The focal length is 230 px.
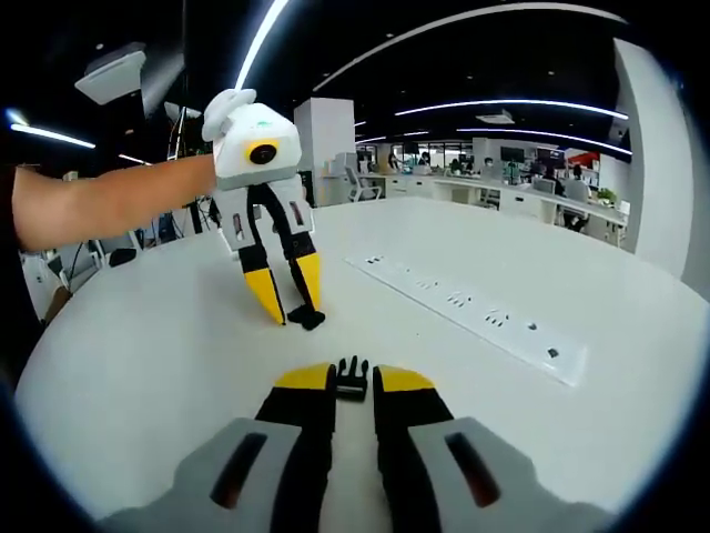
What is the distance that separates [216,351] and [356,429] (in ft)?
0.407

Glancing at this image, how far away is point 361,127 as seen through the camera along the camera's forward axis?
5.037 metres

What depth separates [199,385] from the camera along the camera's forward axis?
12.0 cm

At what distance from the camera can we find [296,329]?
0.598 feet

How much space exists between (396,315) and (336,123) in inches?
199.70

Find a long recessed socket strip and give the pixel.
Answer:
(466, 305)

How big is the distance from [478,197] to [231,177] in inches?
128.13

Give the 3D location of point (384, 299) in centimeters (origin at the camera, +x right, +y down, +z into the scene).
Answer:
(2.8, 3.2, 21.8)

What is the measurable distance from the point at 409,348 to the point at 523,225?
513mm

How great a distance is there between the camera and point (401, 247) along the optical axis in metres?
0.349

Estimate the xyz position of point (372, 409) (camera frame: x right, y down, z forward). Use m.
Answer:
(0.010, 0.080, 0.112)

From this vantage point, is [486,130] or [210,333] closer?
[210,333]

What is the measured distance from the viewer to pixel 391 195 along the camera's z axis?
289.4 cm

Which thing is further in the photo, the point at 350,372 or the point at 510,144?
the point at 510,144

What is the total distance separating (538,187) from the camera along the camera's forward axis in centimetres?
262.1

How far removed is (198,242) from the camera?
0.473 metres

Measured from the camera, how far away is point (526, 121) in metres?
3.381

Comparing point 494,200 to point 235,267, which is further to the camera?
point 494,200
